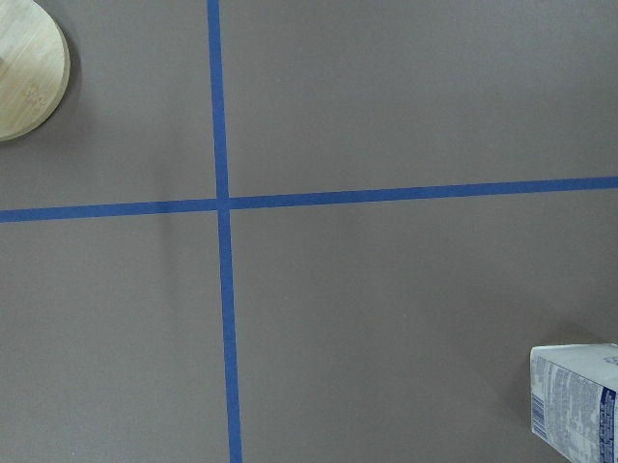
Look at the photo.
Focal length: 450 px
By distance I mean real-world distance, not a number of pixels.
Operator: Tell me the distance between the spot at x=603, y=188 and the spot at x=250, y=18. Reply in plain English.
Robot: ~33.2 cm
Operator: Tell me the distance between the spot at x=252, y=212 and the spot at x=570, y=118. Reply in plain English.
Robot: ~28.2 cm
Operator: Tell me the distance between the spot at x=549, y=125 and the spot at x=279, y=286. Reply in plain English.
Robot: ~26.7 cm
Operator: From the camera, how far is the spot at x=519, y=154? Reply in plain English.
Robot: Roughly 38.0 cm from the viewpoint.
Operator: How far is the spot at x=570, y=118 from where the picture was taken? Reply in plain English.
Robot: That's 38.2 cm.
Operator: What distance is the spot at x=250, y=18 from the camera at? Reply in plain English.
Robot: 37.8 cm or so.
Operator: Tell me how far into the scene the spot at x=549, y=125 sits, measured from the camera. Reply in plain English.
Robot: Roughly 38.1 cm.
